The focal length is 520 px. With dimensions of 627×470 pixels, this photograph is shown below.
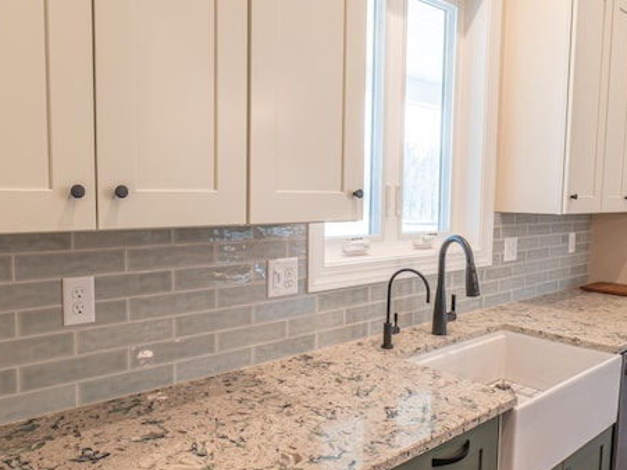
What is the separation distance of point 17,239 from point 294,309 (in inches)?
33.8

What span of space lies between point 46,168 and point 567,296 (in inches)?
109

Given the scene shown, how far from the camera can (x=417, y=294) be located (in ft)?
7.05

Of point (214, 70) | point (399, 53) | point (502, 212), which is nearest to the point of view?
point (214, 70)

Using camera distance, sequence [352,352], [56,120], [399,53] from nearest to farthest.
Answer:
[56,120]
[352,352]
[399,53]

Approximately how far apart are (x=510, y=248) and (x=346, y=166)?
5.17 feet

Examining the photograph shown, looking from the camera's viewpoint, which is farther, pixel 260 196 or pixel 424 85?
pixel 424 85

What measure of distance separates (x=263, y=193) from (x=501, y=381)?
1.53 m

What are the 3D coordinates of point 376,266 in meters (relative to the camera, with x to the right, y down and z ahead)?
(0.24, 0.12, 1.98)

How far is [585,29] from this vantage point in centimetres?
237

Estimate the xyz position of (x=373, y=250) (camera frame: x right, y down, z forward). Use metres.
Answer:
(0.24, 0.06, 2.12)

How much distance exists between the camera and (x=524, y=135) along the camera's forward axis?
8.08 feet

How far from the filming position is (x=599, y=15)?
2448mm

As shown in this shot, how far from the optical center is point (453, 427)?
1.22 metres

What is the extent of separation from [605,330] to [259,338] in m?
1.46

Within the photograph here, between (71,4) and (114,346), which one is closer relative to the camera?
(71,4)

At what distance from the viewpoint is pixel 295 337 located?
172 centimetres

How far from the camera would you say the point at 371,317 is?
1970mm

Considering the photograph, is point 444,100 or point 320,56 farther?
point 444,100

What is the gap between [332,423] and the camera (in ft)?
3.97

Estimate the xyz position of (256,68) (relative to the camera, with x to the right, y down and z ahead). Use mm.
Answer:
(-127, -367, 1149)

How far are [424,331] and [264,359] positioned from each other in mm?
722

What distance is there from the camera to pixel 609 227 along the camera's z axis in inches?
128
